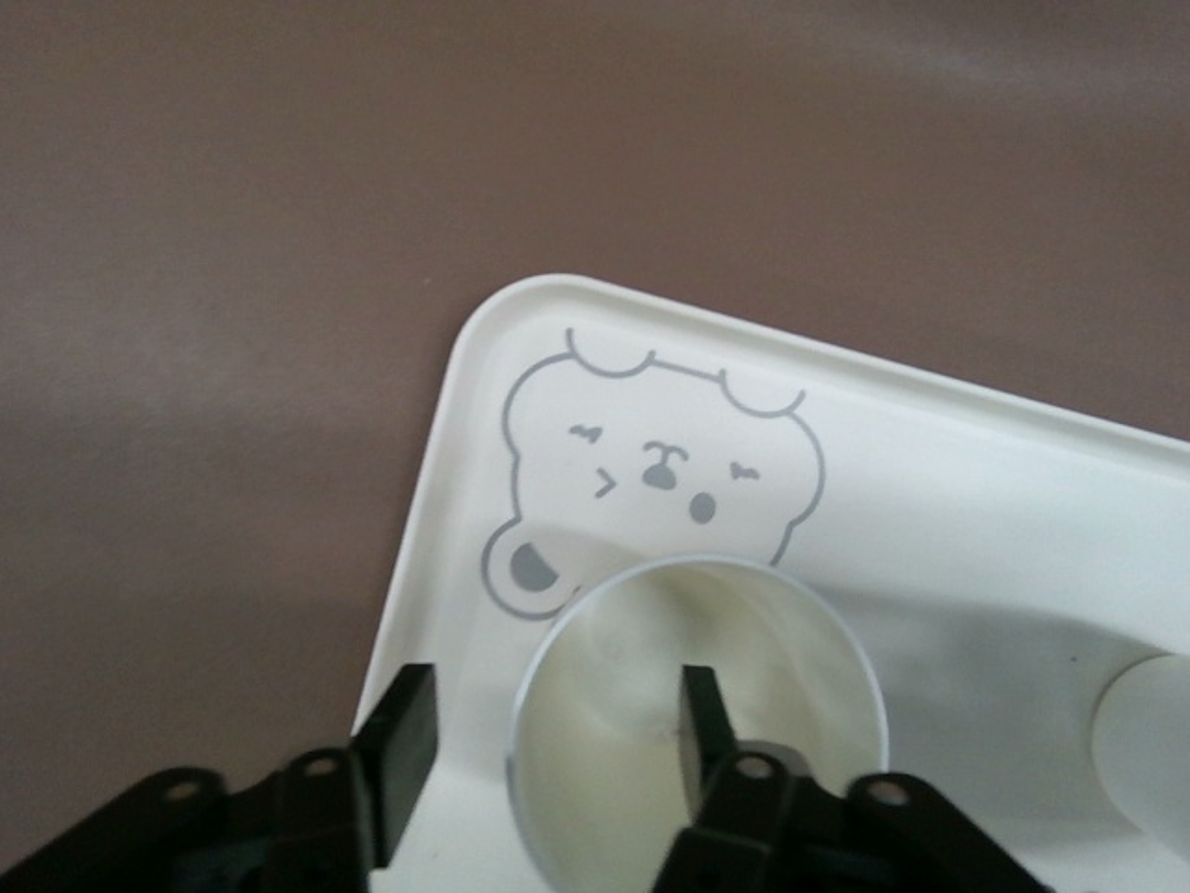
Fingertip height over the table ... 58 millimetres
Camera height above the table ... 226 millimetres
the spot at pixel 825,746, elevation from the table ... 50 millimetres
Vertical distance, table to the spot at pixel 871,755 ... 65 millimetres
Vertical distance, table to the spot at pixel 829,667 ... 49 millimetres
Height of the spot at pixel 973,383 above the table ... 0 millimetres
